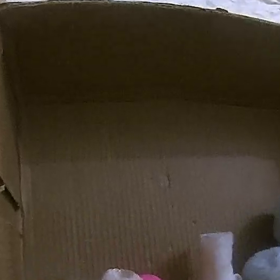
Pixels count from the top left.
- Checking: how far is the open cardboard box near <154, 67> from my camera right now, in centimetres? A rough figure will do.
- 22 cm.
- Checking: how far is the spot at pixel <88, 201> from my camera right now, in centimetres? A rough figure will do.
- 22 cm.
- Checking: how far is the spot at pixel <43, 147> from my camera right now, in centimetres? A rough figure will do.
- 23 cm.
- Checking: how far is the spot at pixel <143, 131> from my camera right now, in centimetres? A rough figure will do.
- 25 cm.
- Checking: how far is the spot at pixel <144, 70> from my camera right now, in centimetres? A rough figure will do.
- 22 cm.
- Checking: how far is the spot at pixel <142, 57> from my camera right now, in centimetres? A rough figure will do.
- 21 cm.
